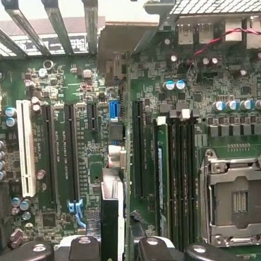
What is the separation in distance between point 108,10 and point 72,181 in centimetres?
15.7

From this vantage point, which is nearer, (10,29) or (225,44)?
(10,29)

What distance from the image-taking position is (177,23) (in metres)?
0.231

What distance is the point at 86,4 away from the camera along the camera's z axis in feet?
0.452

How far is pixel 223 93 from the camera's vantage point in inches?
10.25

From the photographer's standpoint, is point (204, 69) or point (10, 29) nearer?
point (10, 29)

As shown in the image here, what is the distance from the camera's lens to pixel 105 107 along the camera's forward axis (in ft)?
0.811

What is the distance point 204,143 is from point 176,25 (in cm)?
10.9

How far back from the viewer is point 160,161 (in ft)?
0.789

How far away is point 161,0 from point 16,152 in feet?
0.583

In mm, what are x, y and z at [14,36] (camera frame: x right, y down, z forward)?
(-79, -65, 178)

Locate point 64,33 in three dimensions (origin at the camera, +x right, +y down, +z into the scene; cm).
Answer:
(-4.5, -6.6, 17.9)

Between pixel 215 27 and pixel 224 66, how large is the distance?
0.121ft

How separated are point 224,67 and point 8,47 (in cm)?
19.0

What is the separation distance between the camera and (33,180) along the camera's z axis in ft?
0.759

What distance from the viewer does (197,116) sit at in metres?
0.239

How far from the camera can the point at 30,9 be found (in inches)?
5.42

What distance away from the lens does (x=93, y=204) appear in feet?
0.818

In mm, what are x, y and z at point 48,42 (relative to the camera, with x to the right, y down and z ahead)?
(-62, -67, 199)

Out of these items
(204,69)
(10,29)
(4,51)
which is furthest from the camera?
(204,69)

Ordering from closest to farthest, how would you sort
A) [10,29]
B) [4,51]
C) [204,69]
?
[10,29]
[4,51]
[204,69]

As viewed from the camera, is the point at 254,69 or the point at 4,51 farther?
the point at 254,69

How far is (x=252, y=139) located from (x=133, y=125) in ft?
0.375
